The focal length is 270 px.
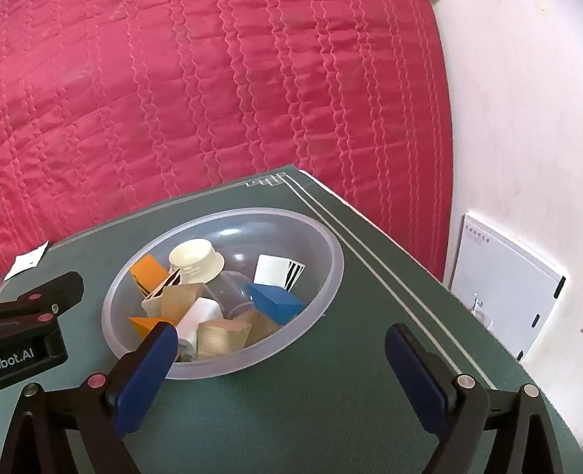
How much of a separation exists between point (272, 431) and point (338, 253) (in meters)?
0.146

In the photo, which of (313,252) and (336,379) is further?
(313,252)

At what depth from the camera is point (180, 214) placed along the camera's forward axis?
449 mm

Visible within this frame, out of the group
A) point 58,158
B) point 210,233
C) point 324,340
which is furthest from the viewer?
point 58,158

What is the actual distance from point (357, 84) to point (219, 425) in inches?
25.56

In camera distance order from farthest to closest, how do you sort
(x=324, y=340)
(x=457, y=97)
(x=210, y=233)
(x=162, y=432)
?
(x=457, y=97), (x=210, y=233), (x=324, y=340), (x=162, y=432)

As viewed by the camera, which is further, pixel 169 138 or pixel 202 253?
pixel 169 138

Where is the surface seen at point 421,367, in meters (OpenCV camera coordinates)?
(0.044, 0.043, 0.075)

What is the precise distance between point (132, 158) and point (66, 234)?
0.862 feet

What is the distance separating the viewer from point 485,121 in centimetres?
53.6

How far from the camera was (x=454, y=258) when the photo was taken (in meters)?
0.830

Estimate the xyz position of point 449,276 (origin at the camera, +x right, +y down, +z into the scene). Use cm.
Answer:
(59.2, 13.9, 86.9)

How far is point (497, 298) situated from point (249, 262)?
30.47 inches

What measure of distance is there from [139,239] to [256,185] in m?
0.242

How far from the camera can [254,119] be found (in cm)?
52.0

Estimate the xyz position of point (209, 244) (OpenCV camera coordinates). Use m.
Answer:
(-0.088, 0.008, 0.281)

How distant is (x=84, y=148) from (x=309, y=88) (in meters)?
0.511

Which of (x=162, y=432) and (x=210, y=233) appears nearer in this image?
(x=162, y=432)

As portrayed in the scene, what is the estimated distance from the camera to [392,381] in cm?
14.6

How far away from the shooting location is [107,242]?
0.403 m

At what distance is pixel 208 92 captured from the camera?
0.468 metres

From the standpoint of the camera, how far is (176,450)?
115 millimetres

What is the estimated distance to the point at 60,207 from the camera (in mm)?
453
